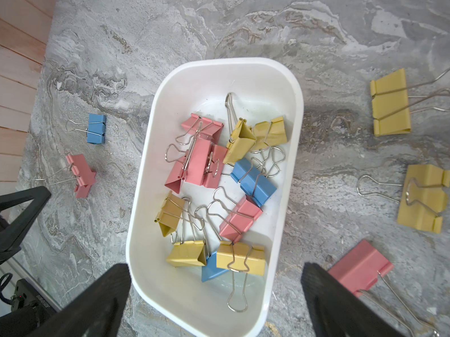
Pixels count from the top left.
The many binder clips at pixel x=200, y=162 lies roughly 6 in from the fingertips.
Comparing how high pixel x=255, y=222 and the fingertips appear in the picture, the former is higher.
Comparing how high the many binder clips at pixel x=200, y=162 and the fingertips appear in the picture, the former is higher.
